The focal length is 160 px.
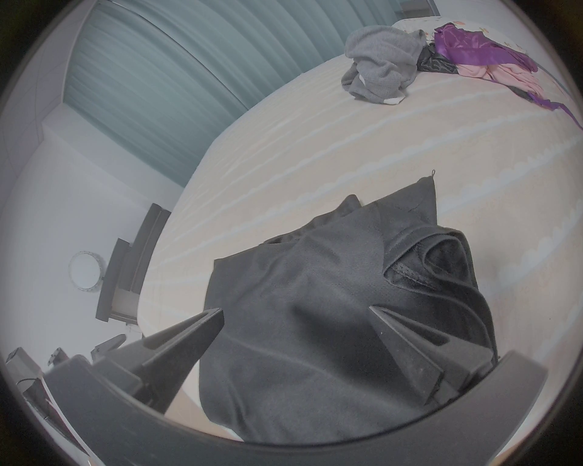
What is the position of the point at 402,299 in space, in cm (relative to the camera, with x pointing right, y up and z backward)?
(7.3, -4.4, -8.7)

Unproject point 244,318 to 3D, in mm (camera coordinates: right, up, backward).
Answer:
(-50, -92, -154)

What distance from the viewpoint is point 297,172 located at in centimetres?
23.2

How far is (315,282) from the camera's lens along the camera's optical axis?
129 millimetres

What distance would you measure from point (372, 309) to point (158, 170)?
108.51 inches

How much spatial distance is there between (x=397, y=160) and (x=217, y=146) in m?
1.01

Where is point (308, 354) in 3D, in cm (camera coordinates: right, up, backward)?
(1.3, -9.4, -10.4)

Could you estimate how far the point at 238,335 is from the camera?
149mm

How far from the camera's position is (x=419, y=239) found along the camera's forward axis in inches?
3.28

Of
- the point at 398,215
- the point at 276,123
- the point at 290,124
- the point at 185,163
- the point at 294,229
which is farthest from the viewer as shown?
the point at 185,163

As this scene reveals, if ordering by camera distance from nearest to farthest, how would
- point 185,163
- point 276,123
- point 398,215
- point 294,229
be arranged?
point 398,215, point 294,229, point 276,123, point 185,163

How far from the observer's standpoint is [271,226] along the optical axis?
21.0 centimetres

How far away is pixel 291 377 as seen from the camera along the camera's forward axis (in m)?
0.10

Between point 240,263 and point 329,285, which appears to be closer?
point 329,285

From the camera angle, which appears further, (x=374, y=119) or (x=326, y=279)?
(x=374, y=119)

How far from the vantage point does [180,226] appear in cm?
50.9

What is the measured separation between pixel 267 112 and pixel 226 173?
14.11 inches

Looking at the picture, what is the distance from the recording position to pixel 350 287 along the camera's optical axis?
111 millimetres

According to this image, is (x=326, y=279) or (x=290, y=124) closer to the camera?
(x=326, y=279)

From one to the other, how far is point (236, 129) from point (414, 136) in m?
0.93

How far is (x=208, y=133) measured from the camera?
137.3 cm

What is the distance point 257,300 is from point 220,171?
47.6cm

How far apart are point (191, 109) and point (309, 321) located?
189.4cm
